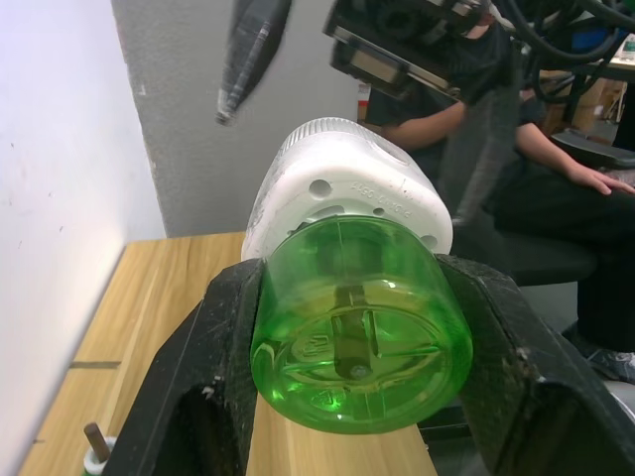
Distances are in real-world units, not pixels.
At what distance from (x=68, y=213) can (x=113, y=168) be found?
150 millimetres

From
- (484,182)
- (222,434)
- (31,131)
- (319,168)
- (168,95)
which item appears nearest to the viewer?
(222,434)

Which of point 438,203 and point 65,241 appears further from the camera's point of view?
point 65,241

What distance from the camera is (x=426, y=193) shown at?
0.094 metres

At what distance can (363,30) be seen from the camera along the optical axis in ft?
0.480

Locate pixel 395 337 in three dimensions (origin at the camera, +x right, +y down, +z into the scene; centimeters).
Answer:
(1.5, 1.9, 7.3)

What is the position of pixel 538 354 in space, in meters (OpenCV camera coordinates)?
(0.035, 0.019, 0.061)

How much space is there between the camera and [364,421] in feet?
0.271

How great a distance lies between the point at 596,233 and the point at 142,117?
1.034 m

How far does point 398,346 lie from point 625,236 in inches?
44.20

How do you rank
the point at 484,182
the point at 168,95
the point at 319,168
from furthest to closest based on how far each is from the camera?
the point at 168,95 > the point at 484,182 > the point at 319,168

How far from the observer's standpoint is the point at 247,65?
0.348 ft

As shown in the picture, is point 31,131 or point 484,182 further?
point 31,131

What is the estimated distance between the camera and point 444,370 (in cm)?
7.5

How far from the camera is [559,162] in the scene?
96.8cm

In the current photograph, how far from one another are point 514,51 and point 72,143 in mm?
418

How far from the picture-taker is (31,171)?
32.8cm

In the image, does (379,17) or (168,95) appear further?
(168,95)

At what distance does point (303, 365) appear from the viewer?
0.077 meters

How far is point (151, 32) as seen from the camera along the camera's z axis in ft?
1.892

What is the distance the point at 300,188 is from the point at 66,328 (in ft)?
1.159

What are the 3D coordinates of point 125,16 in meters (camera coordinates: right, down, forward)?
(-0.268, -0.311, 0.559)

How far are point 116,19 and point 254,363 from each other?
64.5 centimetres
